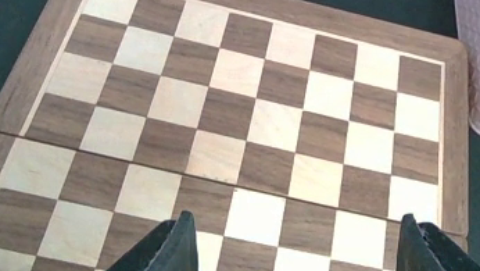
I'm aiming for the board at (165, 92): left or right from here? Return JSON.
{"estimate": "left"}

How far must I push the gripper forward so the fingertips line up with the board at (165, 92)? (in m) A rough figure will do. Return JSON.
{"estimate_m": 0.22}

